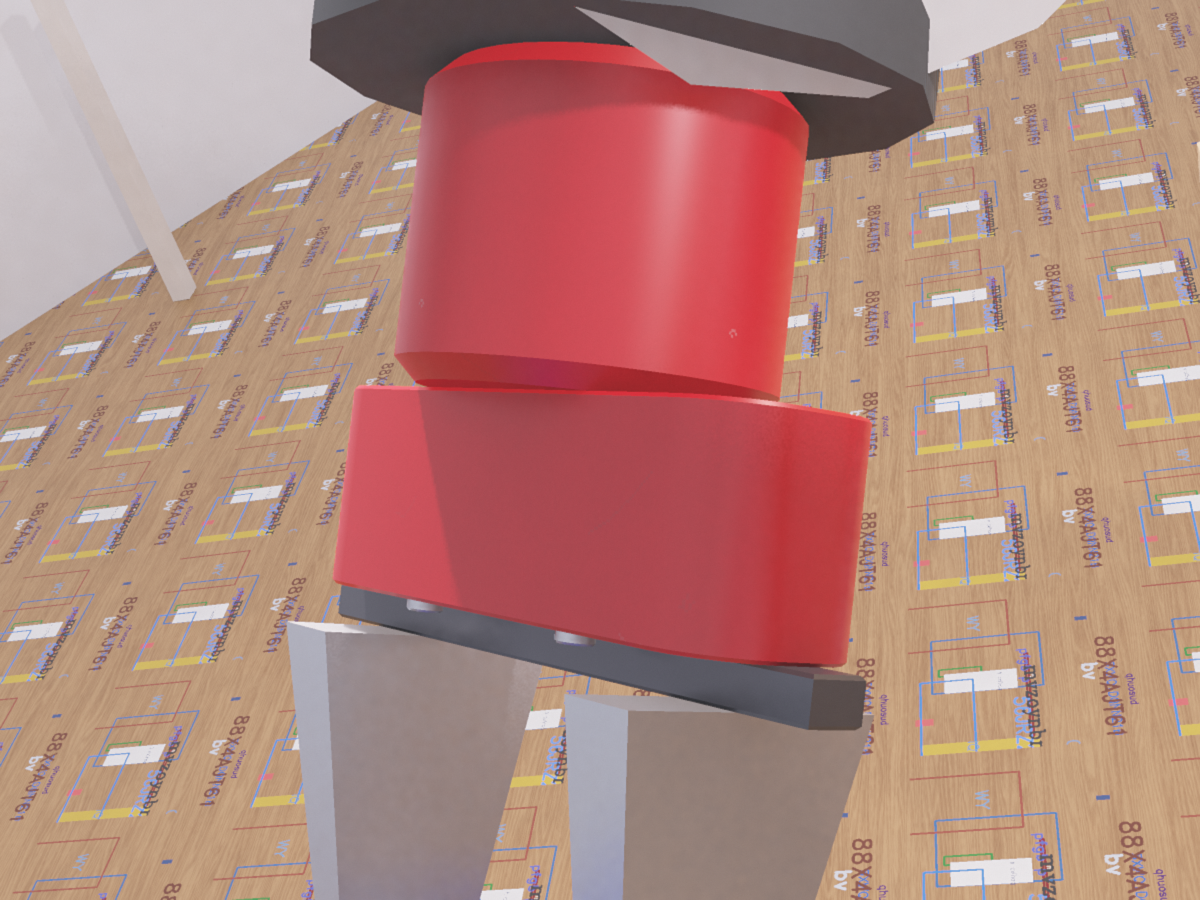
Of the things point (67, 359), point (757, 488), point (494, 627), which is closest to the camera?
point (757, 488)

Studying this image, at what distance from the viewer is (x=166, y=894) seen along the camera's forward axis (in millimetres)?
2013

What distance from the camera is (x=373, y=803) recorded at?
0.240 meters

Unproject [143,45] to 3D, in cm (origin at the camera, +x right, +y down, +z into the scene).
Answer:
(-91.4, -81.0, 340.7)

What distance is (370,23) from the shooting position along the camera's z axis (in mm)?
206

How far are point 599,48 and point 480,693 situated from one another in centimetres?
9.8

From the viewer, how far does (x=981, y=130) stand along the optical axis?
9.823 feet

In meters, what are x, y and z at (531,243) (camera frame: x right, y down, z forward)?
(-0.008, -0.024, 0.201)

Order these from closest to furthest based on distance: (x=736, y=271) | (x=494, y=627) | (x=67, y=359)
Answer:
(x=736, y=271) < (x=494, y=627) < (x=67, y=359)

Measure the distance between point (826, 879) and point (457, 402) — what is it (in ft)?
5.382

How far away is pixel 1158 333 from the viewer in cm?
238.6

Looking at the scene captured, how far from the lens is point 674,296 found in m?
0.202

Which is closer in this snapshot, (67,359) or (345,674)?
(345,674)

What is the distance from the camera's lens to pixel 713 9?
18.6 cm

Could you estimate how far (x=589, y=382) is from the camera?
0.661ft

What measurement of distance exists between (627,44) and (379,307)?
2.883 m

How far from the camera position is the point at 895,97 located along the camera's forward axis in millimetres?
213

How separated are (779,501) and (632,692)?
191.8cm

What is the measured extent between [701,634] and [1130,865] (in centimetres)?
164.5

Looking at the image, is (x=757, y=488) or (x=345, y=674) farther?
(x=345, y=674)

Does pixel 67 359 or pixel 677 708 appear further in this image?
pixel 67 359

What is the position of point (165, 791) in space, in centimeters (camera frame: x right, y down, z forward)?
(-55.1, 43.3, 215.9)

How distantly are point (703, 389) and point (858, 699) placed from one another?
4.3 cm
